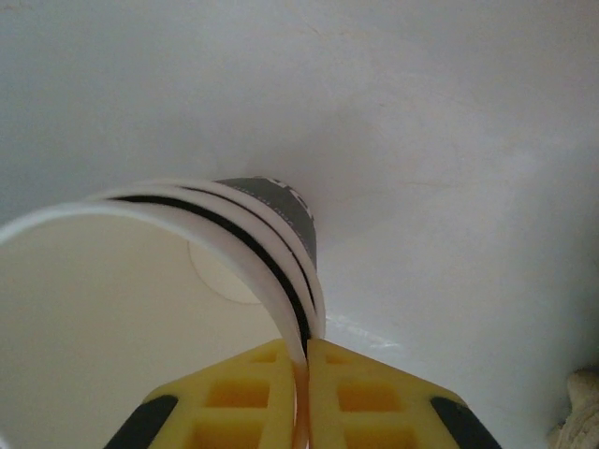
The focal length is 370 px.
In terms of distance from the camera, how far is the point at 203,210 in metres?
0.09

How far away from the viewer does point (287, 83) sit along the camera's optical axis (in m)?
0.20

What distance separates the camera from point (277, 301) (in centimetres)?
8.1

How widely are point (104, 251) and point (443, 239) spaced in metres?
0.17

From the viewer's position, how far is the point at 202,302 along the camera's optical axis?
0.18 meters

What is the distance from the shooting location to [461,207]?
207 millimetres

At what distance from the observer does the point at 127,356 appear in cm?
13.3

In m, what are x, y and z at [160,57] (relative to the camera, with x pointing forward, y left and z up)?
(0.205, 0.077, 0.094)

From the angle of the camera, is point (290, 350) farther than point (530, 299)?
No

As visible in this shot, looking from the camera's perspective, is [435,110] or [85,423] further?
[435,110]

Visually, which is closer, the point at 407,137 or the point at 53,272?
the point at 53,272

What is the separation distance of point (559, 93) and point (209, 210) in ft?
0.63

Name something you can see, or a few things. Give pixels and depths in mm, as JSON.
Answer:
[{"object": "paper cup", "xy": [112, 318], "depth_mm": 133}]

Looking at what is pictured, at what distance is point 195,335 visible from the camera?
160 mm

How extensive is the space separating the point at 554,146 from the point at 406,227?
87 millimetres

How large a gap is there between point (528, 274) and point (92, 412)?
0.732 feet

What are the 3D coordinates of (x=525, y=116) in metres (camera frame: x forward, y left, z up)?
(0.191, -0.119, 0.057)

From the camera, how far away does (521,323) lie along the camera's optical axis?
0.720 ft
